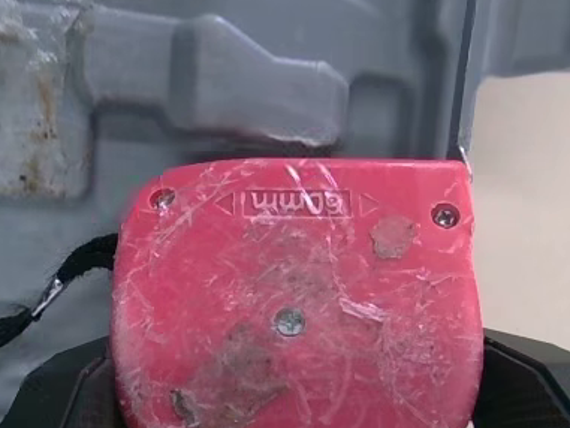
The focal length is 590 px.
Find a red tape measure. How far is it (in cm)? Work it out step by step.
Position in the image: (295, 347)
Opposite edges: (111, 336), (482, 336)
Span in pixels = 482 - 111 = 371 px
Real span ~ 5.6 cm
Distance from the camera = focal length * real span / span in pixels = 590 * 5.6 / 371 = 8.9 cm
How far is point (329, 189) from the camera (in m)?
0.093
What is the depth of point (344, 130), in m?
0.117
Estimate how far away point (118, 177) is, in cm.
11.1
